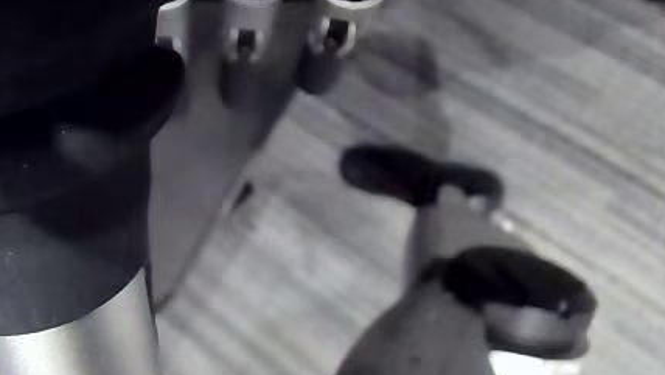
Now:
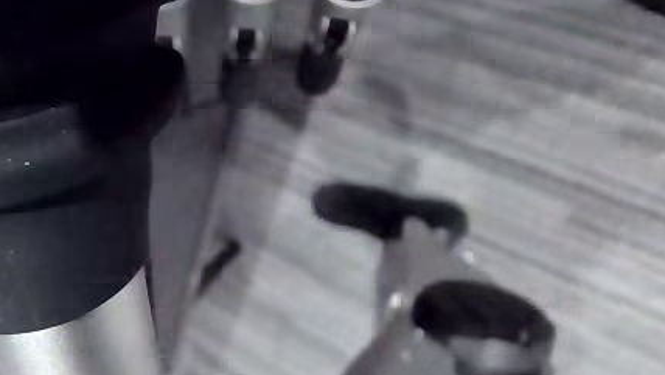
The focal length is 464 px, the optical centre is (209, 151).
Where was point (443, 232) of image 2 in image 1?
[481, 199]
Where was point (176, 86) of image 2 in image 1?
on the gripper
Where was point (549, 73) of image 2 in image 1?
[637, 52]
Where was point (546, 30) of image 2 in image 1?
[648, 4]
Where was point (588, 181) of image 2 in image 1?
[643, 171]
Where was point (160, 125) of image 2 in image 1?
on the gripper
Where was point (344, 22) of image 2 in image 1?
on the gripper
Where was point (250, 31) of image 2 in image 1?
on the gripper
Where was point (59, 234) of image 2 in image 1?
on the gripper
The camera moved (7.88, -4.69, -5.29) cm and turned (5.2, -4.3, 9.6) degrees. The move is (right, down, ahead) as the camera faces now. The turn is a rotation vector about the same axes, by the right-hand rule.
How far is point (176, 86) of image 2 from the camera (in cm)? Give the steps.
Same point in image 1: it moves with the camera, so can't triangulate
Depth: about 6.9 cm
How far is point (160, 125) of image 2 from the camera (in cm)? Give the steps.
Same point in image 1: it moves with the camera, so can't triangulate
Depth: about 6.8 cm
